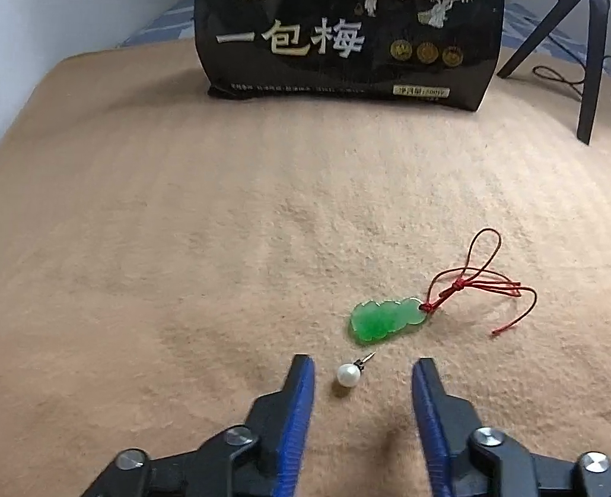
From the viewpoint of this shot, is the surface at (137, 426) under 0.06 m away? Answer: No
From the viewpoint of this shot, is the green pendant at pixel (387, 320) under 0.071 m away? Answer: No
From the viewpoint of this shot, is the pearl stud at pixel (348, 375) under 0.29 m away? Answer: Yes
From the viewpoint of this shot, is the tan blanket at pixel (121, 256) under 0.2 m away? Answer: Yes
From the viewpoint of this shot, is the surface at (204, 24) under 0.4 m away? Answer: Yes
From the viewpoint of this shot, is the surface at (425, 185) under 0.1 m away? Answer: No
